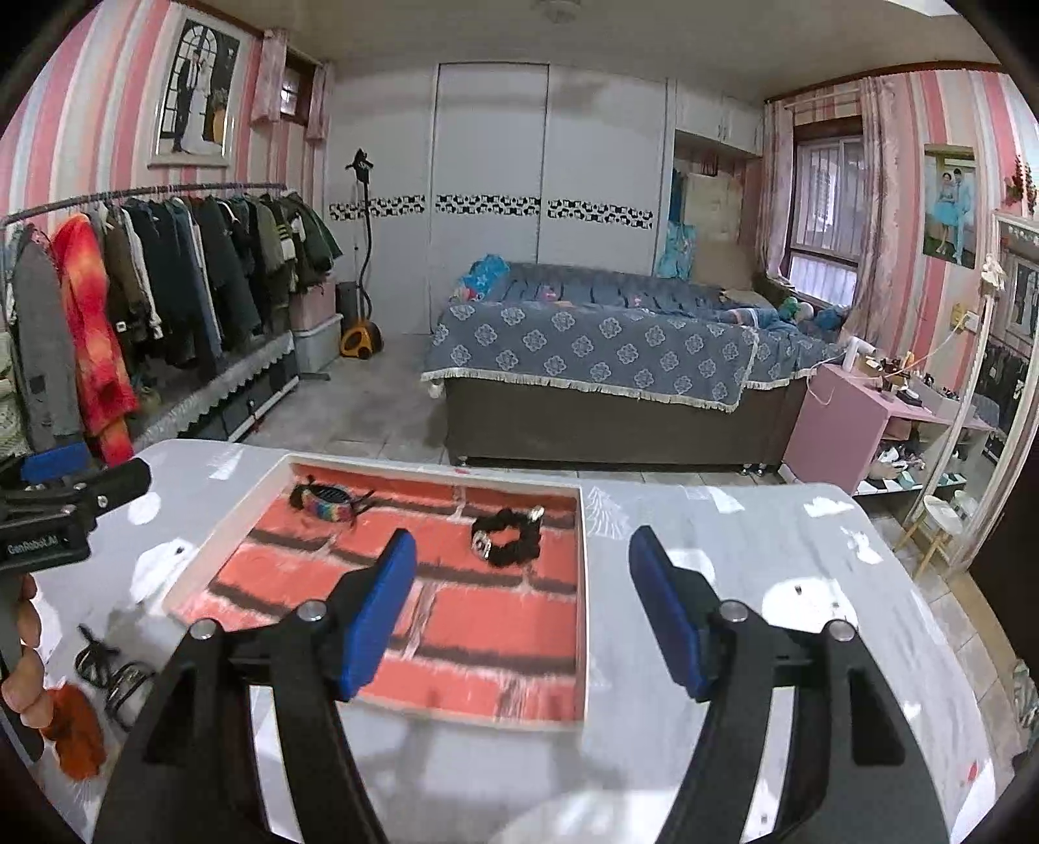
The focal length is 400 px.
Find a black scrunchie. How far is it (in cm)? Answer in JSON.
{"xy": [525, 549], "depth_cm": 33.6}
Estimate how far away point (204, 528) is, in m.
0.32
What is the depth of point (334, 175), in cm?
276.4
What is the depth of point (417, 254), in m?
3.16
